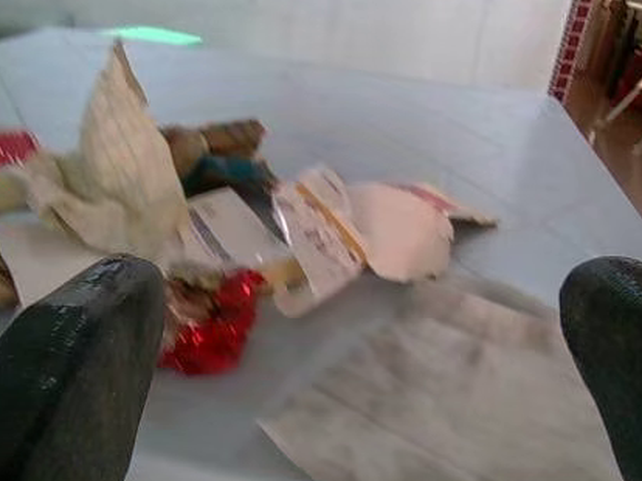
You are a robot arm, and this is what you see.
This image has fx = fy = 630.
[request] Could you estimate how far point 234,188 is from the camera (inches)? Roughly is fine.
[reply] 17 in.
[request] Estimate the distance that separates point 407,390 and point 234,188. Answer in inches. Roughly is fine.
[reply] 8 in.
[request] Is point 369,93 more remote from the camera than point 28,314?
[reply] Yes.
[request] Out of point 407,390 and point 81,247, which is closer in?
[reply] Point 407,390.
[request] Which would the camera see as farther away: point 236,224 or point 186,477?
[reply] Point 236,224.
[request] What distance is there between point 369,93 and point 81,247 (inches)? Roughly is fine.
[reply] 22 in.
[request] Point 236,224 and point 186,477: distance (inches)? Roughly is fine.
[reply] 7 in.
